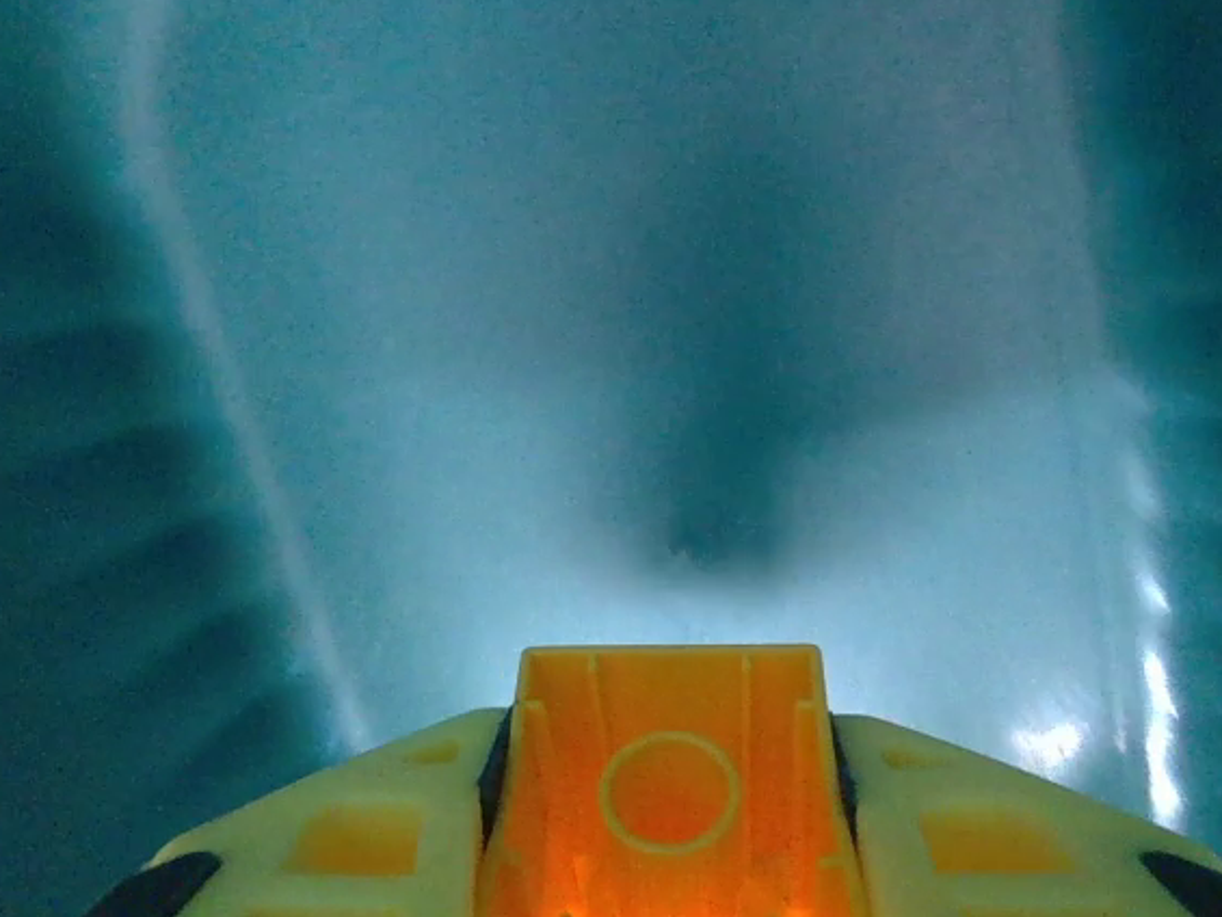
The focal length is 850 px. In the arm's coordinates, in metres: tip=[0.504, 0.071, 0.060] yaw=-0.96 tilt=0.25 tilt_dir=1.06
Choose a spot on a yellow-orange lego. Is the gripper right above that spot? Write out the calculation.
Yellow-orange lego: at (665, 794)
Spot straight below the gripper: (675, 760)
Error right in the image ≈ 0.000 m
Error up in the image ≈ 0.002 m
Image right, in the arm's axes = (cos(yaw), sin(yaw)) = (cos(-0.96), sin(-0.96)) = (0.574, -0.819)
Image up, in the arm's axes = (-sin(yaw), cos(yaw)) = (0.819, 0.574)
Move = error right × image right + error up × image up = 0.000 × (0.574, -0.819) + 0.002 × (0.819, 0.574) = (0.002, 0.001) m
Goal = tip + move = (0.504, 0.071) + (0.002, 0.001) = (0.506, 0.072) m
Length of the move = √(0.002² + 0.001²) = 0.002 m
Lined up (within 0.02 m)? 0.002 < 0.02, so yes
